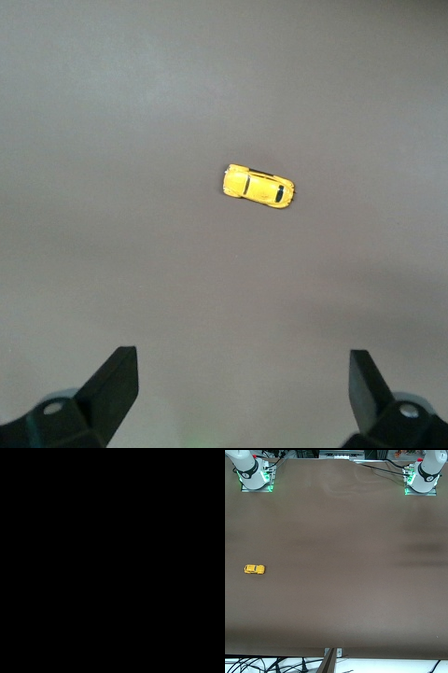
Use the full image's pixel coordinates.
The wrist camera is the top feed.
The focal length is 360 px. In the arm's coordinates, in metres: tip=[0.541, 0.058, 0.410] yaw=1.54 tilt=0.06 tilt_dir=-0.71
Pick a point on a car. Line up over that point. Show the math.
Car: pixel (259, 186)
Spot straight below the gripper: (269, 221)
Error right in the image ~ -0.015 m
Error up in the image ~ 0.058 m
Image right, in the arm's axes = (cos(yaw), sin(yaw)) = (cos(1.54), sin(1.54)) = (0.031, 1.000)
Image up, in the arm's axes = (-sin(yaw), cos(yaw)) = (-1.000, 0.031)
Move = error right * image right + error up * image up = -0.015 * (0.031, 1.000) + 0.058 * (-1.000, 0.031) = (-0.058, -0.013) m
Target = tip + move = (0.541, 0.058) + (-0.058, -0.013) = (0.483, 0.045) m
Length of the move = sqrt((-0.058)**2 + (-0.013)**2) = 0.059 m
Lined up already (within 0.02 m)? 0.059 >= 0.02, so no
